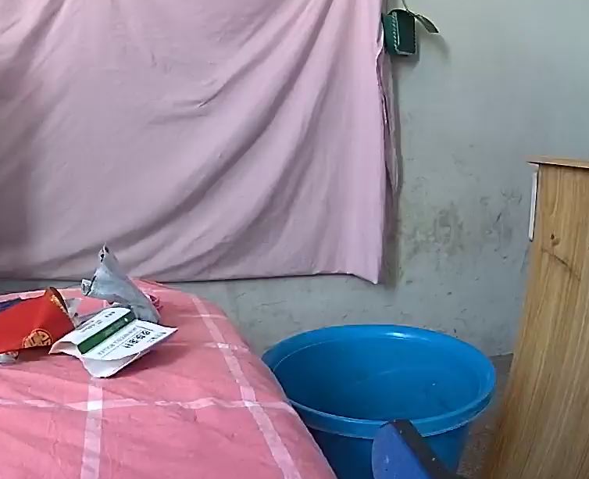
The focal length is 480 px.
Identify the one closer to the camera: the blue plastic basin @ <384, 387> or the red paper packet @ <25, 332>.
red paper packet
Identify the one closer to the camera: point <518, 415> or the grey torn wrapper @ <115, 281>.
grey torn wrapper @ <115, 281>
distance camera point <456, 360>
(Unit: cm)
54.3
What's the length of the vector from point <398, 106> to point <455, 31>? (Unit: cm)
37.3
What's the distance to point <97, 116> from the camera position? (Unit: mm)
1139
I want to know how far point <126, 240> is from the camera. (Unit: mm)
1199
